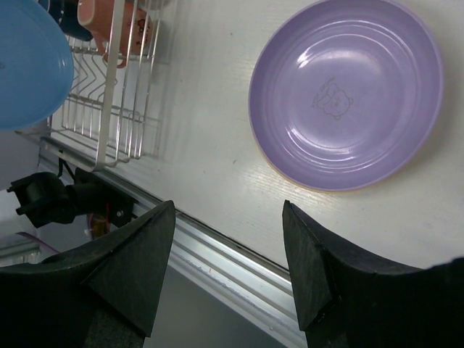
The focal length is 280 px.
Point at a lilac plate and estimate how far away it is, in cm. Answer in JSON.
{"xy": [346, 86], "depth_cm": 29.7}
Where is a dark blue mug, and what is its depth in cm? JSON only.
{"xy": [60, 14], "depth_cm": 47.8}
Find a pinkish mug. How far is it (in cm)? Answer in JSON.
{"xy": [94, 12], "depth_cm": 38.1}
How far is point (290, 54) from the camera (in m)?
0.328
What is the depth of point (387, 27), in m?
0.272
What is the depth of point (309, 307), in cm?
9.0
